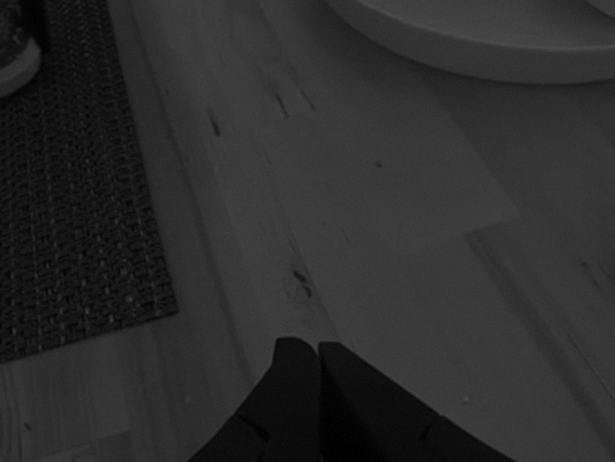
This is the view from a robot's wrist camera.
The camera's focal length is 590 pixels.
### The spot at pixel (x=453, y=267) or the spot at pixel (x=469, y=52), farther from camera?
The spot at pixel (x=469, y=52)

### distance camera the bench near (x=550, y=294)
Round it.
About 0.17 m

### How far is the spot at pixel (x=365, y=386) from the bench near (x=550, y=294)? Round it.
About 0.11 m

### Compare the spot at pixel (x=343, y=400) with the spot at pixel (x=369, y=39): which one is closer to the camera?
The spot at pixel (x=343, y=400)

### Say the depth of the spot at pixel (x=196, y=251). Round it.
About 0.19 m

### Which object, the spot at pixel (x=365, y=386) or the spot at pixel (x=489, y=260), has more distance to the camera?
The spot at pixel (x=489, y=260)

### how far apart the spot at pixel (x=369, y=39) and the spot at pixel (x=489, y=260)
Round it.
About 0.11 m

